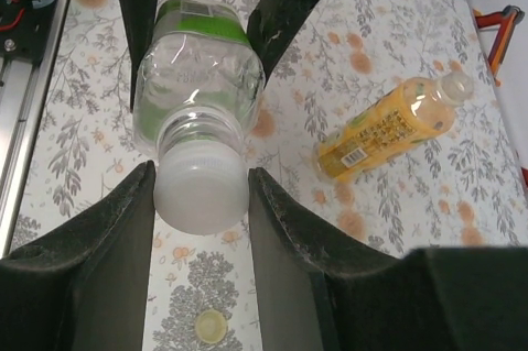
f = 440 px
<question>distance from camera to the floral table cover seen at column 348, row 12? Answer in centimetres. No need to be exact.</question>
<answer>71 cm.</answer>
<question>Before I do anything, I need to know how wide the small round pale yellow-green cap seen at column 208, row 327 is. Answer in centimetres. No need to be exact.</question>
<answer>3 cm.</answer>
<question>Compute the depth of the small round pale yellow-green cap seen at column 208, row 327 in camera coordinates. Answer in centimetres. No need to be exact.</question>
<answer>43 cm.</answer>
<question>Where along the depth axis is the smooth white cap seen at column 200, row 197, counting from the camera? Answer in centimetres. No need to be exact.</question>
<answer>14 cm.</answer>
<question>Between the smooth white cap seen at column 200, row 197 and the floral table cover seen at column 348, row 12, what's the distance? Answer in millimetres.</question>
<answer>645 mm.</answer>
